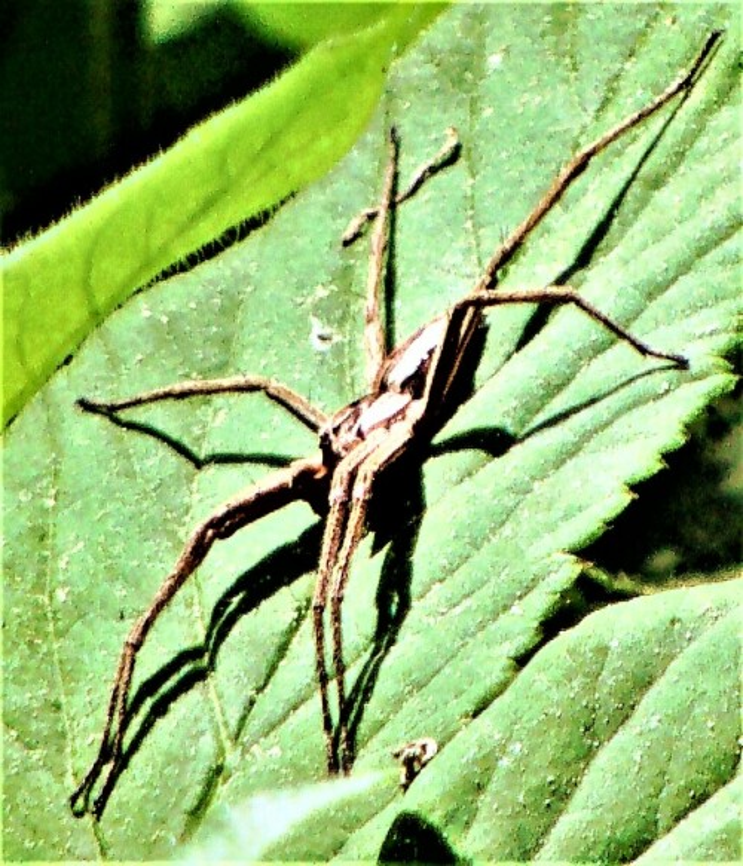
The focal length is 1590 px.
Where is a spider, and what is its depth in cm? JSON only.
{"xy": [355, 435], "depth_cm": 8.1}
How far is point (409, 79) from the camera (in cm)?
8.0
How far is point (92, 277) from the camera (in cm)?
6.1
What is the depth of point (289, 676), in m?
0.072
